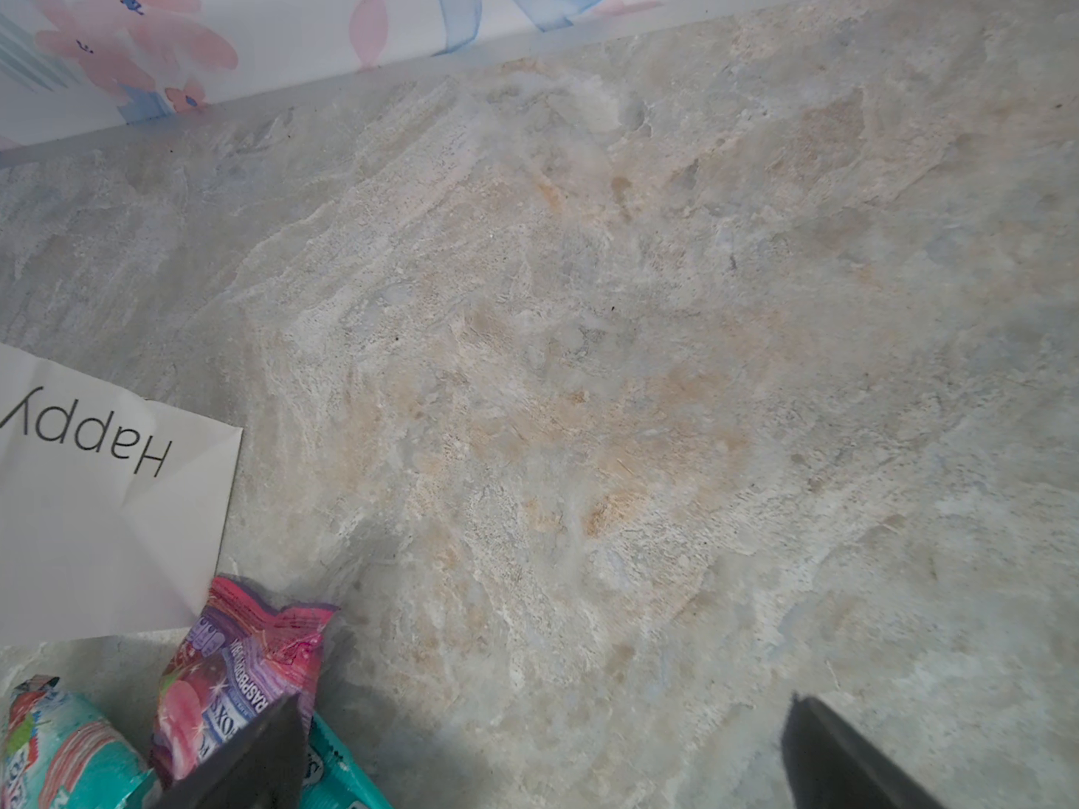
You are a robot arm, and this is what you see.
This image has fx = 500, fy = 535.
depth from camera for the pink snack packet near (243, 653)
8.6 in
